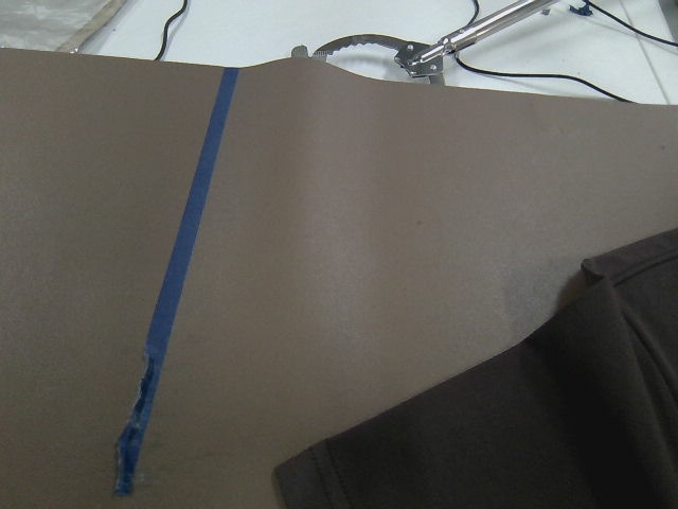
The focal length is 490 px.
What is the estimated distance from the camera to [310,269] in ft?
0.81

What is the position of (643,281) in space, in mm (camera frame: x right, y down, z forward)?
(159, 13, 258)

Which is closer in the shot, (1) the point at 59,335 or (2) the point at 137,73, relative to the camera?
(1) the point at 59,335

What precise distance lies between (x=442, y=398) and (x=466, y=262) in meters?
0.07

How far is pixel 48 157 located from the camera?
0.28 meters

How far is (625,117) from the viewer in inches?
12.84

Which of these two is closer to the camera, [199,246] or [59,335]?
[59,335]

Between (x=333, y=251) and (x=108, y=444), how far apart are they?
132 millimetres

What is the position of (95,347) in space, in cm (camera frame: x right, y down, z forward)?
(-10.9, 4.0, 22.0)

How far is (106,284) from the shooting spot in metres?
0.24

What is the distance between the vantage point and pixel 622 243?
0.887 feet

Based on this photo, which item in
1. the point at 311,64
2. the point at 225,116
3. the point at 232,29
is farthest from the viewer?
the point at 232,29

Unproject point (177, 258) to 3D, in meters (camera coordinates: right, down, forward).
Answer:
(-0.081, 0.000, 0.247)

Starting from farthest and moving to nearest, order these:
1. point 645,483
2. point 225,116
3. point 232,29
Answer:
point 232,29, point 225,116, point 645,483

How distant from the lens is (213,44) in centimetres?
50.7

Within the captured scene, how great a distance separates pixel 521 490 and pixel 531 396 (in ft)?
0.13

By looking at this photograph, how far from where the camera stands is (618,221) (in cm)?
27.8

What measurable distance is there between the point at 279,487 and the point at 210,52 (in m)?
0.44

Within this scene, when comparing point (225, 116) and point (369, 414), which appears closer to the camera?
point (369, 414)

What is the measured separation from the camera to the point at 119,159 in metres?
0.28

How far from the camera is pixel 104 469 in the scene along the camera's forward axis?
0.634 ft

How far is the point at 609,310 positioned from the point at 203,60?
1.417 feet
